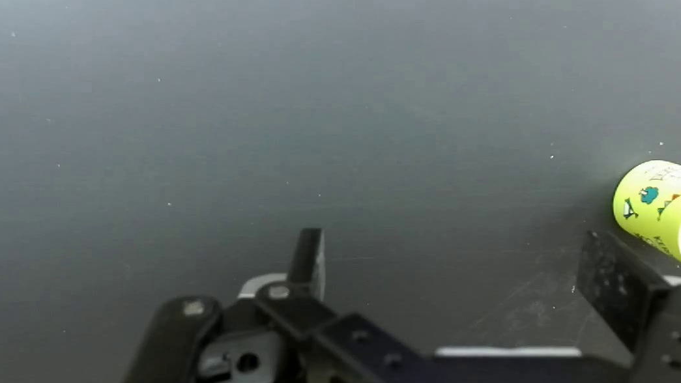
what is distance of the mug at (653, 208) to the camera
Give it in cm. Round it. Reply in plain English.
The distance from the camera to the mug at (653, 208) is 45 cm.
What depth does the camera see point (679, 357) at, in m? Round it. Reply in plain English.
The distance from the camera to point (679, 357) is 0.08 m.
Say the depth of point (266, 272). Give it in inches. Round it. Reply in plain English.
Point (266, 272) appears at a camera distance of 19 in.
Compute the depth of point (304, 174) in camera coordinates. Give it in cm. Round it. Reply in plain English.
In this image, the depth of point (304, 174) is roughly 46 cm.
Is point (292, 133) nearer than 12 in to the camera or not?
No
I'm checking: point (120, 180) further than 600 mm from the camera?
No
